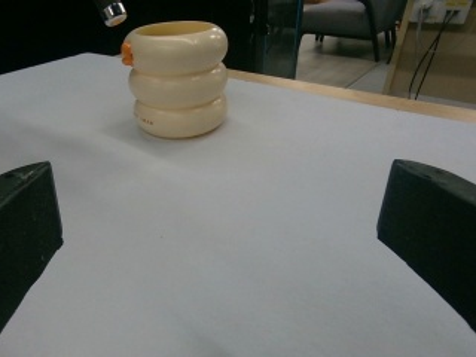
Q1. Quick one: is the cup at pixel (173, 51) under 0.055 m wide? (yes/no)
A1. No

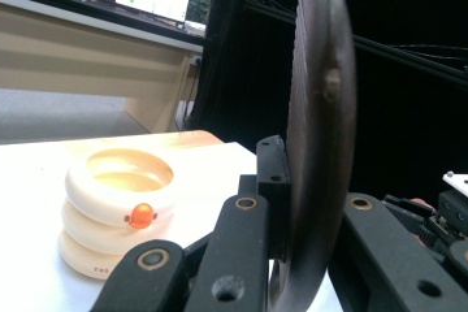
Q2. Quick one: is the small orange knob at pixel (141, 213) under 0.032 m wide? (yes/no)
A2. Yes

